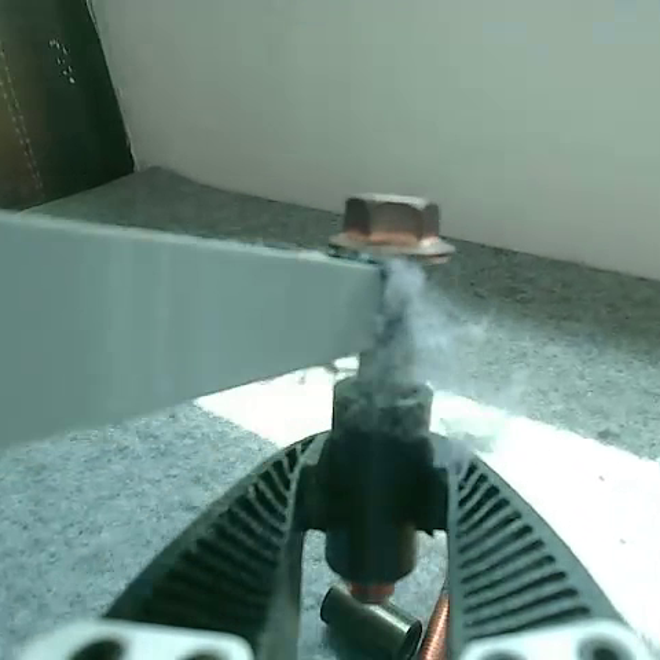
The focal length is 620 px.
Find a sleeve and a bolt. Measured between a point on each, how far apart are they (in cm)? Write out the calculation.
Sleeve: pixel (373, 418), depth ≈ 10.9 cm
Bolt: pixel (389, 224), depth ≈ 10.9 cm
Offset in the image plane ≈ 3.4 cm
Depth offset = 10.9 − 10.9 = 0.0 cm
Straight-line distance = √(offset in the image plane² + depth offset²) = √(3.4² + 0.0²) = 3.4 cm
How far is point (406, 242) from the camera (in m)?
0.109
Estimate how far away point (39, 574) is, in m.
0.256
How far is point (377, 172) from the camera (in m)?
0.532
